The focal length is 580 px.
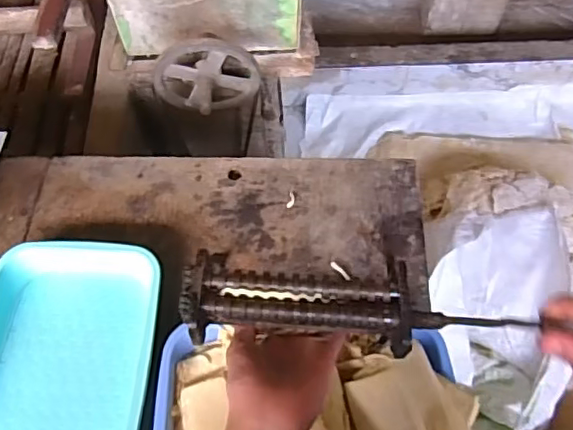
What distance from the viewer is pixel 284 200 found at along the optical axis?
2.605 ft

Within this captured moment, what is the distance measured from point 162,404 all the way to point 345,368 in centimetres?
19.8

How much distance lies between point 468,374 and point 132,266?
0.879m

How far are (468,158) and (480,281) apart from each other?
1.450 ft

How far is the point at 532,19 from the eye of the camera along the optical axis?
200.1 centimetres

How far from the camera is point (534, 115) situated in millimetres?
1847

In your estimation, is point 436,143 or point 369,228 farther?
point 436,143

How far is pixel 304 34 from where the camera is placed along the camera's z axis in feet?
3.737

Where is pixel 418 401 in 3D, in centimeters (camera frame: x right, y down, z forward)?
(12.7, 17.6, 61.7)

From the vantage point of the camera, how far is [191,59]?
1.058 meters

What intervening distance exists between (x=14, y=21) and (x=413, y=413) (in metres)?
1.236

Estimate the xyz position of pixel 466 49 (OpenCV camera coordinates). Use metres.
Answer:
(0.541, -0.505, 1.721)

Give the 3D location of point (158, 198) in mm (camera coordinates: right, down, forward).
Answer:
(-179, -26, 800)

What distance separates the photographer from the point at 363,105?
179.4 cm

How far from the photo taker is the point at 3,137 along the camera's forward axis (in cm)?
83.2

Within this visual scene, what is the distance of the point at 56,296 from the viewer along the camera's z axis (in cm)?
72.8

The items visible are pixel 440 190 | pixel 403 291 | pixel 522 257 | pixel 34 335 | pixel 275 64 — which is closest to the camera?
pixel 403 291

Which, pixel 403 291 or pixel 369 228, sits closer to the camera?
pixel 403 291

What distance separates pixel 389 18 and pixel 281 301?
1842 mm

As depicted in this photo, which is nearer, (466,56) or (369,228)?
(369,228)

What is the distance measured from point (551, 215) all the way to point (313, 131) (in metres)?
0.715

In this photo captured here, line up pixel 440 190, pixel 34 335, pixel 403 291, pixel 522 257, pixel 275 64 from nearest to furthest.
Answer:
1. pixel 403 291
2. pixel 34 335
3. pixel 275 64
4. pixel 522 257
5. pixel 440 190

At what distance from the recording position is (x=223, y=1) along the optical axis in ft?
3.289
